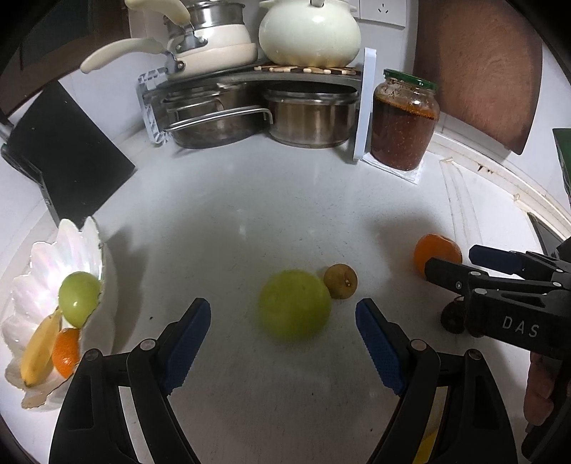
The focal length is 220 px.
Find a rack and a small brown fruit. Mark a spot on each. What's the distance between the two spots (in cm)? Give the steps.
Rack: pixel (249, 74), depth ≈ 23.1 cm
Small brown fruit: pixel (340, 280), depth ≈ 15.2 cm
Offset across the image ≈ 26.8 cm
Depth offset = 23.1 - 15.2 = 7.9 cm
Distance = √(offset across the image² + depth offset²) = √(26.8² + 7.9²) = 27.9 cm
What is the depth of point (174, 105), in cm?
28.3
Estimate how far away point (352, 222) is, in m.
0.22
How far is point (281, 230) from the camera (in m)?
0.21
